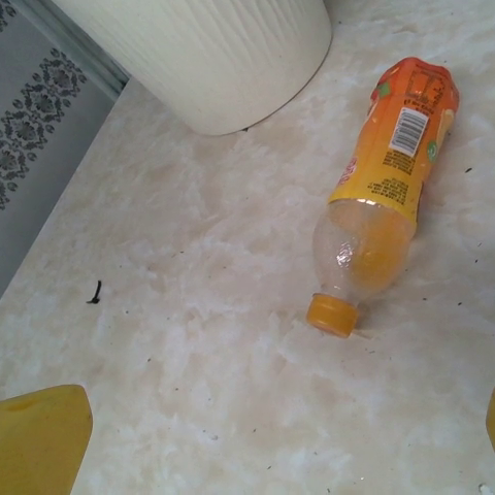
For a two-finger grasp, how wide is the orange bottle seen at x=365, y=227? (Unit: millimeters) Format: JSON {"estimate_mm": 54}
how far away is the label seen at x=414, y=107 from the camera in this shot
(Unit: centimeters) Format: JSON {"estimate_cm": 27.4}
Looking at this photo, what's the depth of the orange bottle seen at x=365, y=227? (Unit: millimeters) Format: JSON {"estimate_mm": 252}
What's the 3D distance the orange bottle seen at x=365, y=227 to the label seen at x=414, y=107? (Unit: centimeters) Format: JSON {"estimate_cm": 9.3}
